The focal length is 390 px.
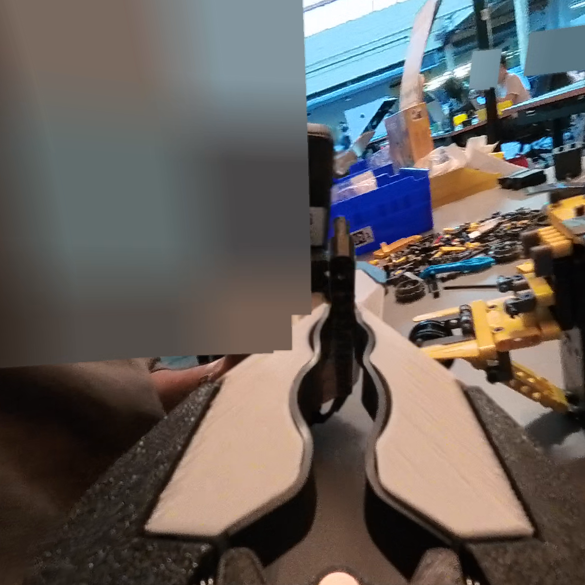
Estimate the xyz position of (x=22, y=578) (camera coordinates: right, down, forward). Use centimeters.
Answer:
(-13.2, 14.5, 19.7)

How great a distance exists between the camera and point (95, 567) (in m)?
0.058

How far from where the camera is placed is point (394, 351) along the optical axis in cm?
10.3

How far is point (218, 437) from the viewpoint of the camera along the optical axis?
80 millimetres

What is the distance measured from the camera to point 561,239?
17.5cm

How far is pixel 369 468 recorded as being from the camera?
7.0 centimetres

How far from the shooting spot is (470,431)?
0.074m

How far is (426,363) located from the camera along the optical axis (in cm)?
9.7

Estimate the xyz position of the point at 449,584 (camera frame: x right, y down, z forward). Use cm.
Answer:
(2.3, 4.2, 4.8)

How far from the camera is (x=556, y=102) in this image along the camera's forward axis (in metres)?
2.566

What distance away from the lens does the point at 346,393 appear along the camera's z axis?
0.509 feet
